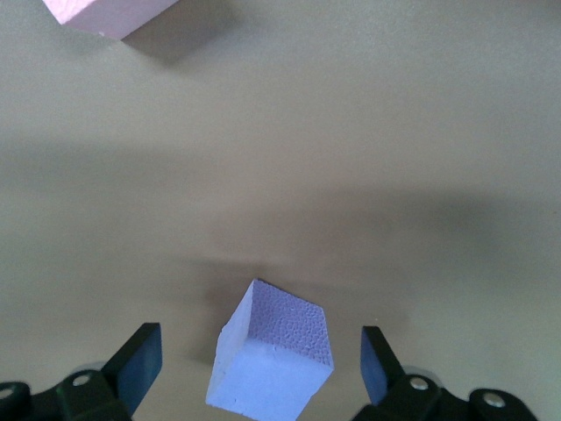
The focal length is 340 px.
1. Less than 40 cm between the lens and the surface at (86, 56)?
yes
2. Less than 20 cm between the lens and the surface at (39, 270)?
no
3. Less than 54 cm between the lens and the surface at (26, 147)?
yes
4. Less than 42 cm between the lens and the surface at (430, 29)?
yes
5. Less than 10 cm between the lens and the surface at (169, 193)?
no
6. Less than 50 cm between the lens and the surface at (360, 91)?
yes
